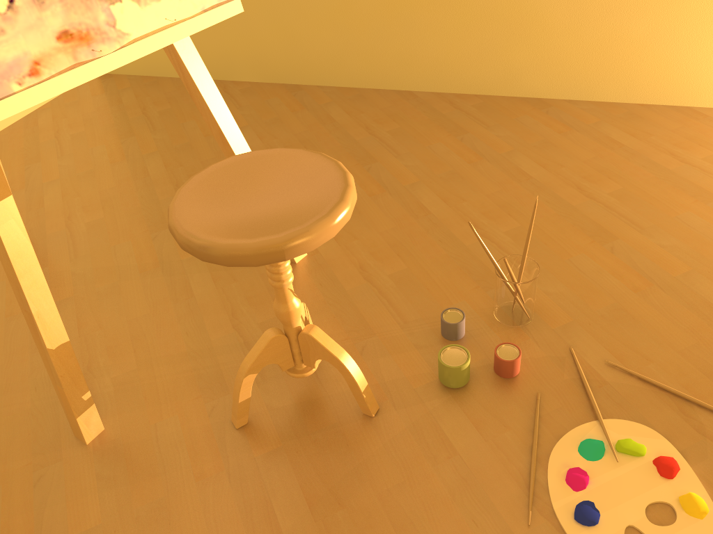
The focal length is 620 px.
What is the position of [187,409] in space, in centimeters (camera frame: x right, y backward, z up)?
(-40, -146, -34)

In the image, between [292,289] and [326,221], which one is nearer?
[326,221]

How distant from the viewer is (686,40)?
222 cm

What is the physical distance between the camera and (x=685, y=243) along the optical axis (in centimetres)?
174

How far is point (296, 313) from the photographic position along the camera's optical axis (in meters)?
1.29

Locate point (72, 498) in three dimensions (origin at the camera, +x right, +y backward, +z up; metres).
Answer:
(-0.60, -1.30, -0.49)

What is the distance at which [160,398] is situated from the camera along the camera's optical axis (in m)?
1.49

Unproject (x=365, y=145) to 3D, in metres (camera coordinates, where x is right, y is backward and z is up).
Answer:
(0.04, -2.37, 0.47)

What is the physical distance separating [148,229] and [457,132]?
120cm

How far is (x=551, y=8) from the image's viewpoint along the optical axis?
91.0 inches

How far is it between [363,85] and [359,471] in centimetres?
196

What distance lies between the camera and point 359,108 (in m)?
2.64

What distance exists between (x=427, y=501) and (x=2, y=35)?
1.16 m

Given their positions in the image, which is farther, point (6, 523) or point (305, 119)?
point (305, 119)

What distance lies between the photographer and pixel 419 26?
2.53 m

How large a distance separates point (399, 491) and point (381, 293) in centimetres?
60

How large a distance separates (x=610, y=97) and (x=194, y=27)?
1.74 m

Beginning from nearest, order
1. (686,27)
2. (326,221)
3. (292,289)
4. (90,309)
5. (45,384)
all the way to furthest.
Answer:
(326,221), (292,289), (45,384), (90,309), (686,27)

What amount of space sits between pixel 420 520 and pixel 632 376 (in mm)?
595

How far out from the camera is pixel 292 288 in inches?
49.9

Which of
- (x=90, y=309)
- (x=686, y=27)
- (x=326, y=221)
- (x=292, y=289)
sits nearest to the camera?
(x=326, y=221)

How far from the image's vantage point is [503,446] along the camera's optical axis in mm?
1291

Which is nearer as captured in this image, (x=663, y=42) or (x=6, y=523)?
(x=6, y=523)
